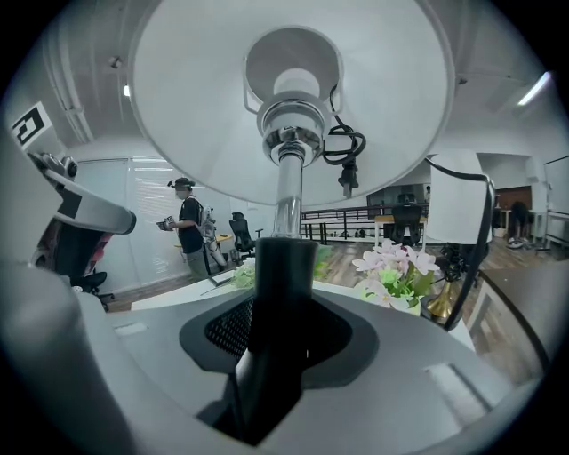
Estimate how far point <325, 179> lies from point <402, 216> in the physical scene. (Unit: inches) 95.1
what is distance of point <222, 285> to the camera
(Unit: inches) 18.7
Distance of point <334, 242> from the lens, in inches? 147.3
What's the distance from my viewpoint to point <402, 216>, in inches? 67.6
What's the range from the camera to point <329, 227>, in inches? 150.2
